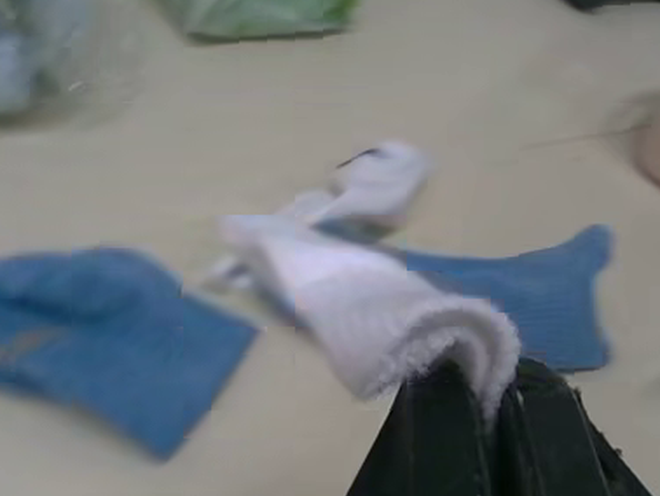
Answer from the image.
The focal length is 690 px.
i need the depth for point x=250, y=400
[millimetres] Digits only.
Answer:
297
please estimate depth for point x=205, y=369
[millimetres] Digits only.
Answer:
296
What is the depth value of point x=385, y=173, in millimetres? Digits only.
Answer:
386
